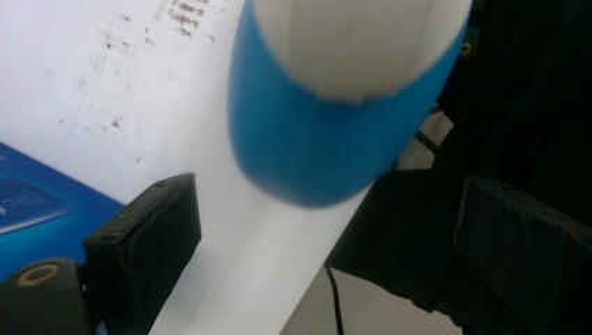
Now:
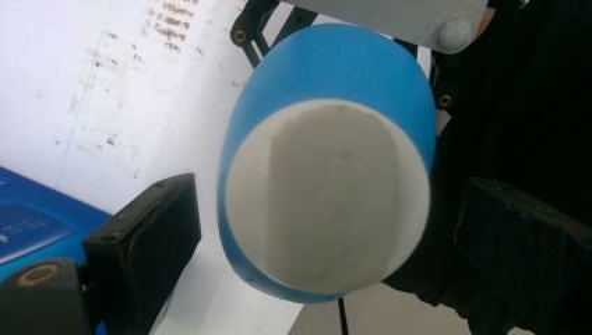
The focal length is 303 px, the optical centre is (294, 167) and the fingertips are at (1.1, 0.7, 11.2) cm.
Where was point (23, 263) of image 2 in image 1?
[21, 236]
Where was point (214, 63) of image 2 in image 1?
[225, 51]
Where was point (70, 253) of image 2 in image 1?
[68, 239]
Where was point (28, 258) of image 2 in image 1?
[26, 232]
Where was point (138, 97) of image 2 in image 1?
[147, 80]
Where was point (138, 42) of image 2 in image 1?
[151, 26]
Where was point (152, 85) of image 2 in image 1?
[162, 70]
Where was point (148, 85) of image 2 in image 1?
[158, 69]
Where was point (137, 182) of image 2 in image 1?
[139, 166]
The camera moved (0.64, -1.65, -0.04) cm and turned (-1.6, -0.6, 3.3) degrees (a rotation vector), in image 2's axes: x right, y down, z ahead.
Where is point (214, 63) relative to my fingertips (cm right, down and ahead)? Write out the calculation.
Same point in image 1: (225, 51)
Lens distortion: small
With the camera's turn undone = (225, 51) rotated by (1.6, 0.6, -3.3) degrees = (221, 46)
Parallax in y = 46 - 63 = -17 px
Pixels from centre = 46 - 167 = -121 px
Depth = (focal length * move down - pixels from centre * move ahead) / parallax = (303 * (-1.65) - (-121) * (-0.04)) / (-17) = (-499.95 - 4.84) / (-17) = -504.79 / (-17) = 29.7 cm
Right of the camera = (x - centre x) * depth / focal length = (214 - 294) * 29.7 / 303 = -7.8 cm
Down from the camera = (y - centre y) * depth / focal length = (63 - 167) * 29.7 / 303 = -10.2 cm
Offset = (right, down, depth) - fingertips = (-7.8, -10.2, 29.7) - (1.1, 0.7, 11.2) = (-8.9, -10.9, 18.5) cm
Would closing now pinch that exact spot? no
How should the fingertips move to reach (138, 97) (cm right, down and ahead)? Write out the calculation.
Same point in image 1: (147, 80)
Lens distortion: small
With the camera's turn undone = (147, 80) rotated by (1.6, 0.6, -3.3) degrees = (145, 80)
Parallax in y = 80 - 97 = -17 px
Pixels from centre = 80 - 167 = -87 px
Depth = (focal length * move down - pixels from centre * move ahead) / parallax = (303 * (-1.65) - (-87) * (-0.04)) / (-17) = (-499.95 - 3.48) / (-17) = -503.43 / (-17) = 29.6 cm
Right of the camera = (x - centre x) * depth / focal length = (138 - 294) * 29.6 / 303 = -15.2 cm
Down from the camera = (y - centre y) * depth / focal length = (97 - 167) * 29.6 / 303 = -6.8 cm
Offset = (right, down, depth) - fingertips = (-15.2, -6.8, 29.6) - (1.1, 0.7, 11.2) = (-16.3, -7.5, 18.4) cm
Would closing now pinch that exact spot? no
